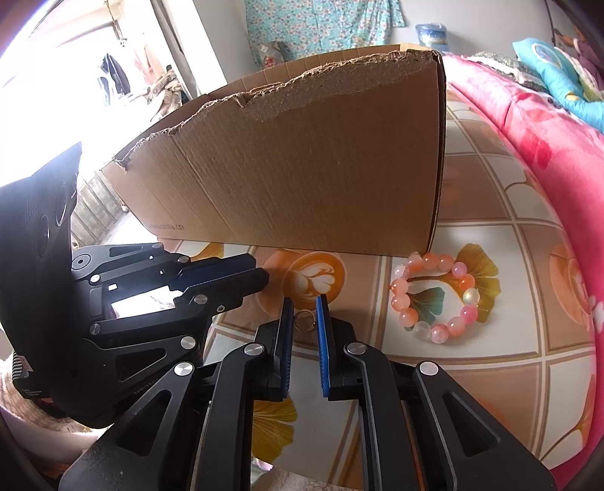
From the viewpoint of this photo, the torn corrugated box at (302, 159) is 10.0 centimetres away.
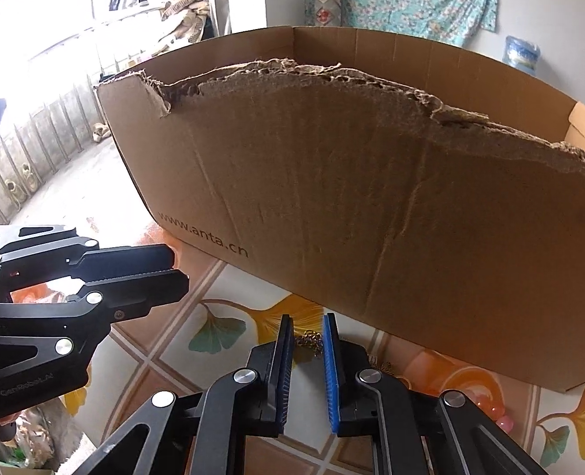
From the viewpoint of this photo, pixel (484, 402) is 8.9 centimetres away.
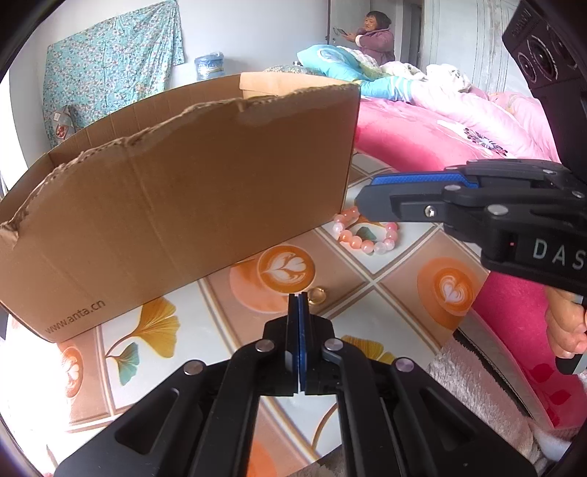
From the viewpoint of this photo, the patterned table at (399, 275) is 15.0 centimetres away.
